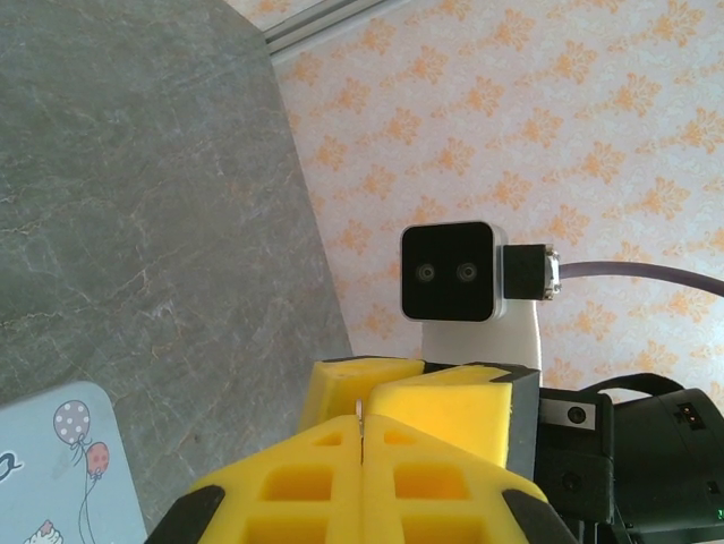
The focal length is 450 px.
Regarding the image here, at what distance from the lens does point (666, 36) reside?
0.58 meters

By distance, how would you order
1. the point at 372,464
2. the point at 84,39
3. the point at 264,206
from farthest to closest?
1. the point at 264,206
2. the point at 84,39
3. the point at 372,464

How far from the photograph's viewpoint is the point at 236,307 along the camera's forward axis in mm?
428

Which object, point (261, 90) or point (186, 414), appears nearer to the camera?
point (186, 414)

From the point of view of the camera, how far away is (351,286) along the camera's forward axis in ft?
2.40

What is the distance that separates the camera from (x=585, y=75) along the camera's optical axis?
0.61m

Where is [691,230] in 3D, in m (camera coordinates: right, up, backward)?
(0.438, 0.055, -0.593)

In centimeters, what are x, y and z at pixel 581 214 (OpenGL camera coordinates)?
(30.9, 8.1, -62.8)

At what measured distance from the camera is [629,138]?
23.66 inches

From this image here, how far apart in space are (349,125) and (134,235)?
45.6 centimetres

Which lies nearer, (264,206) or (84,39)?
(84,39)

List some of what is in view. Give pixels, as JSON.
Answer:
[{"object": "key", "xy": [359, 411]}]

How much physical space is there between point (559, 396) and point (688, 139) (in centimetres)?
58.8

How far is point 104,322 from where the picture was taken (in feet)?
0.95

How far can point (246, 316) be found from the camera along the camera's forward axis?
0.44 m

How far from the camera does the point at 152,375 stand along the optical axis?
31.4cm

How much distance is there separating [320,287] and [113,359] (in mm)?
356

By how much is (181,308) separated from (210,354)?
47 millimetres
